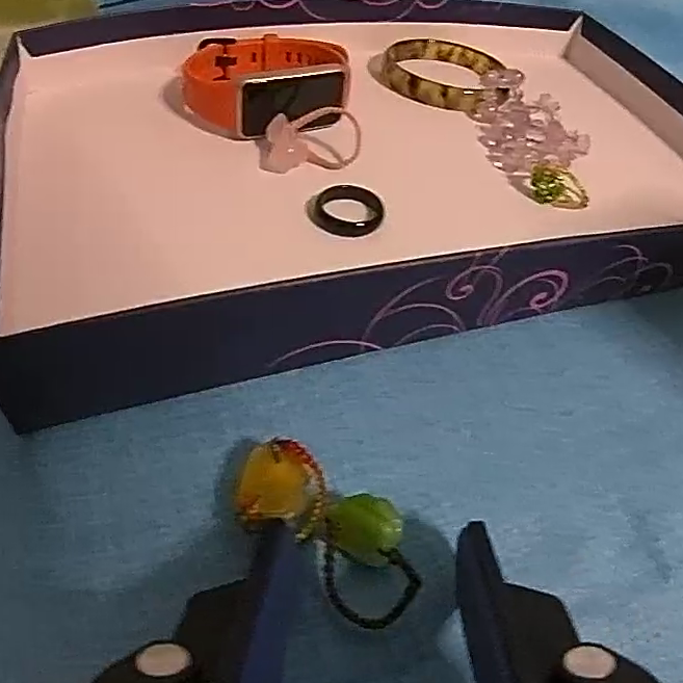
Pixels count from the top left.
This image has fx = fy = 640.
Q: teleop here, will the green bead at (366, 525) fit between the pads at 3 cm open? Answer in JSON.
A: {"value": true}
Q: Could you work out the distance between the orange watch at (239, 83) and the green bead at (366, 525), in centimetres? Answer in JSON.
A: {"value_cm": 15.5}
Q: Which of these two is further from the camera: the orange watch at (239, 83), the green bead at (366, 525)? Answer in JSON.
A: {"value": "orange watch"}
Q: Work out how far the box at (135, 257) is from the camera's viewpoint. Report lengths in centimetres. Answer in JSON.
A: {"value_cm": 17.1}
